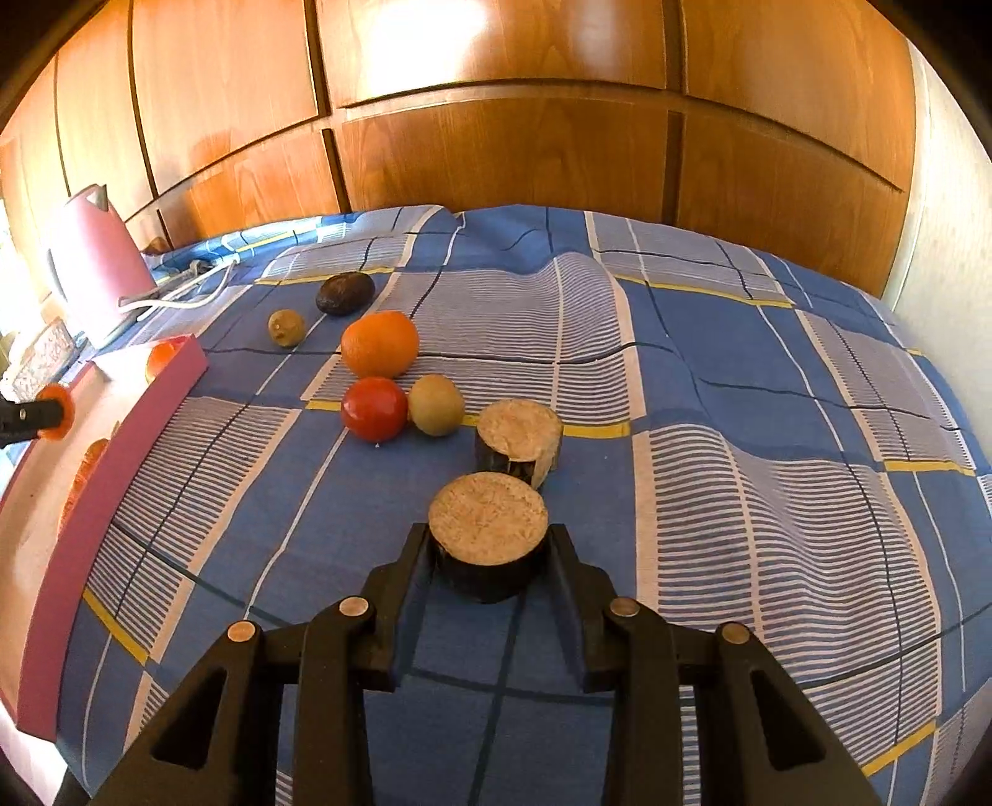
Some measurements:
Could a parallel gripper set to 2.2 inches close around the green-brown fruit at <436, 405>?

yes

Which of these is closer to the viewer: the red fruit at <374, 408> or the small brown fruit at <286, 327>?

the red fruit

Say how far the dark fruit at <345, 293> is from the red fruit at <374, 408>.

about 5.3 inches

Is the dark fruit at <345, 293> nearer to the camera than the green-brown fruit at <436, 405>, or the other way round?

the green-brown fruit

